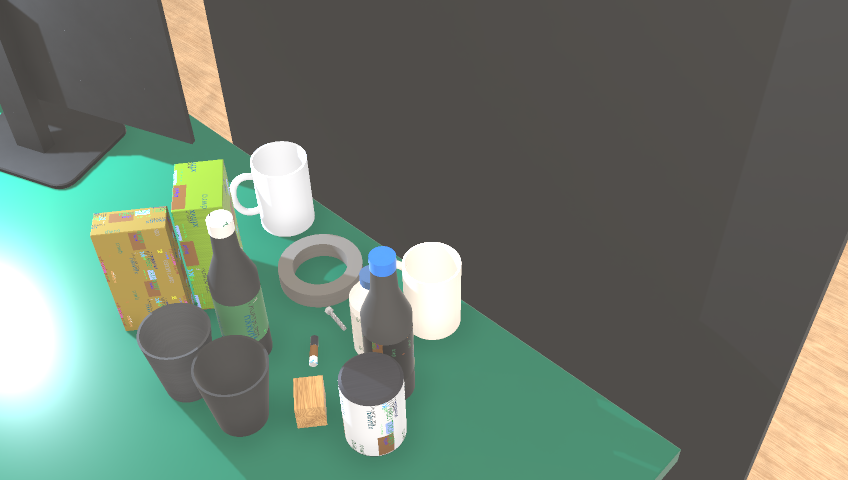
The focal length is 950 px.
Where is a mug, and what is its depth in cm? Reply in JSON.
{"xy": [432, 298], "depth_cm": 118.2}
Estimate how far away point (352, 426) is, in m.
1.084
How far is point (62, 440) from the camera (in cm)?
114.2
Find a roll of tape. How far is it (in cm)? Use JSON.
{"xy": [317, 249], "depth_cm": 134.0}
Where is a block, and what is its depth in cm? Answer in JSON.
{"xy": [309, 401], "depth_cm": 112.9}
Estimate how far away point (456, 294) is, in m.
1.202
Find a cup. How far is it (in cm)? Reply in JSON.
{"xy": [234, 375], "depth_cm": 115.8}
